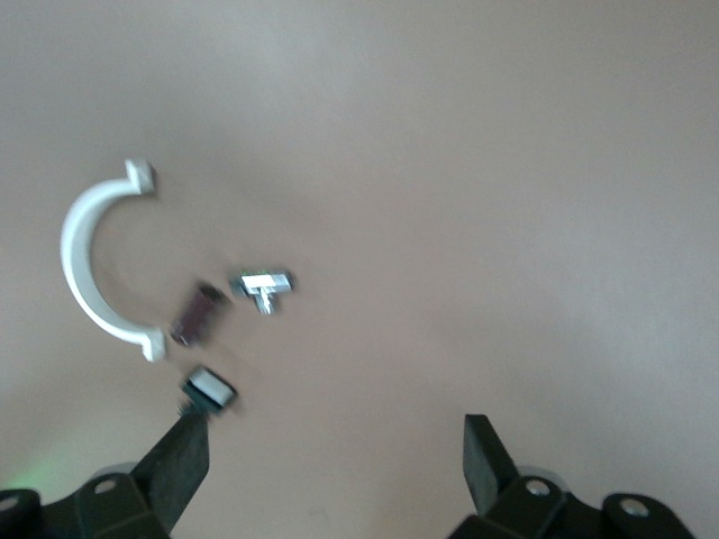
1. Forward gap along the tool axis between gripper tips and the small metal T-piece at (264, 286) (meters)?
approx. 0.258m
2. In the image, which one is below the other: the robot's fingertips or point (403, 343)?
the robot's fingertips
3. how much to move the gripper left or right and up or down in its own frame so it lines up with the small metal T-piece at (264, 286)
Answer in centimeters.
left 8.5cm, then up 2.8cm
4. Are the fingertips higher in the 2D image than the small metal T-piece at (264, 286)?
no
